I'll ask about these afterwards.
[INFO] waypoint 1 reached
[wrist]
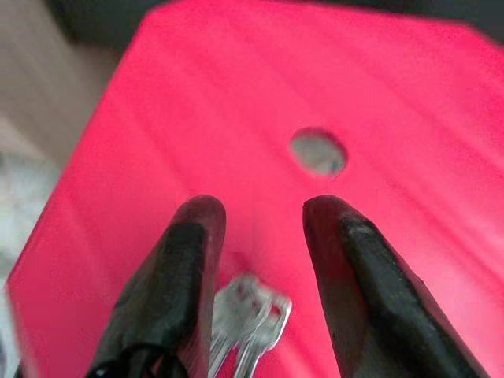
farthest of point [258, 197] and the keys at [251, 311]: point [258, 197]
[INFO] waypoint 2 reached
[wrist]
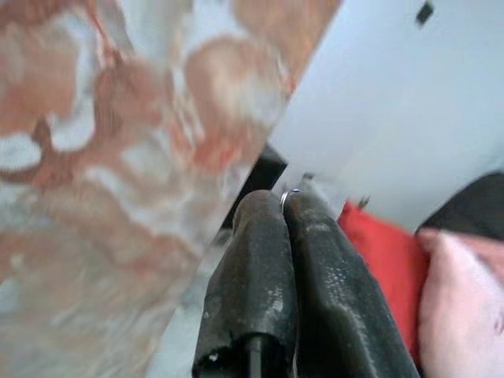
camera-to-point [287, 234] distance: 0.07 m
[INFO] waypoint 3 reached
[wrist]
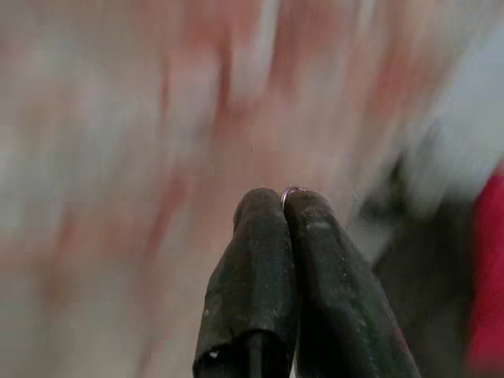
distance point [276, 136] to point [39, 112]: 0.14 m
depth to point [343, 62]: 0.20 m
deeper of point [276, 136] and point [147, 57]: point [276, 136]
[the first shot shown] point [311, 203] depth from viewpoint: 0.10 m
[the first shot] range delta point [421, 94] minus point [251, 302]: 0.07 m
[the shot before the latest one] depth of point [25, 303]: 0.23 m
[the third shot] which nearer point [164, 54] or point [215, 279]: point [215, 279]
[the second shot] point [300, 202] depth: 0.08 m
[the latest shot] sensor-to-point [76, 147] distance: 0.18 m
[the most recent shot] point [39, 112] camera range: 0.16 m
